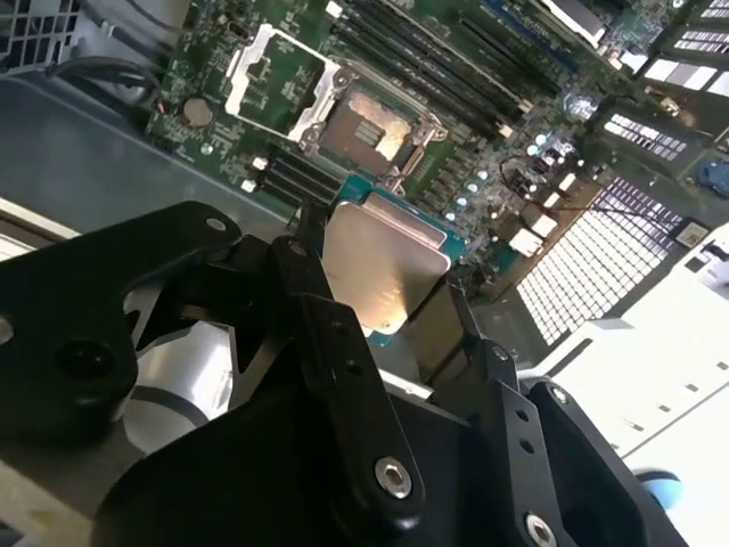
Checking: how far is the cpu at [382, 268] from my camera right now? Reply in plain English. That's 14.3 cm.
The spot at [548, 229] is how far from the camera? Reply in plain English. Its depth is about 35.0 cm.
How far is the spot at [565, 21] from me, looking through this camera? Reply in plain English. About 24.0 cm.
Next, the distance between the spot at [548, 229] and the cpu at [382, 268]. Reply in plain English. Close to 25.1 cm.
I'm trying to figure out if the spot at [34, 43] or the spot at [202, 373] is closer to the camera. Which? Reply in plain English. the spot at [34, 43]
